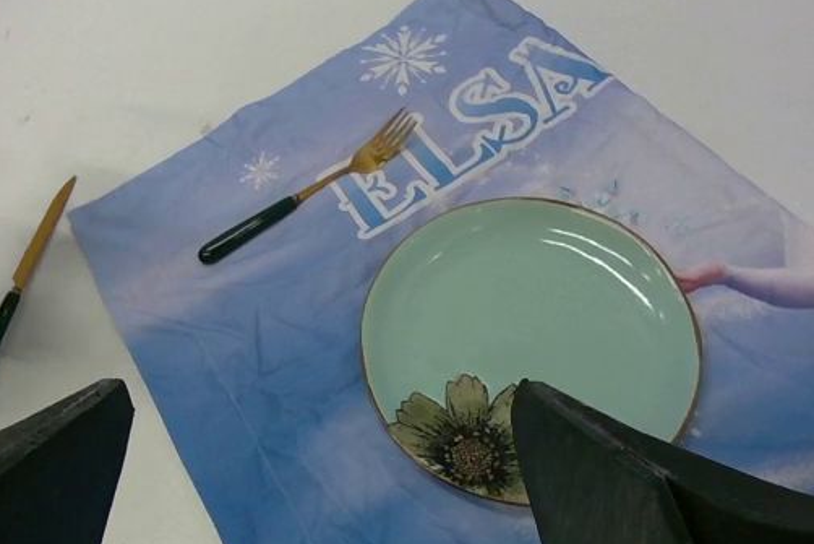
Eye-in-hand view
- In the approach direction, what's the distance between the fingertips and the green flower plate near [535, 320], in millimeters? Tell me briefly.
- Around 173mm to go.
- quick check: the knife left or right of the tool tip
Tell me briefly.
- Left, judging by the image.
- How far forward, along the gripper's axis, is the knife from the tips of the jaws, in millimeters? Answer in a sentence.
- I'd say 252mm.
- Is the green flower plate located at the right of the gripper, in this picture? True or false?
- True.
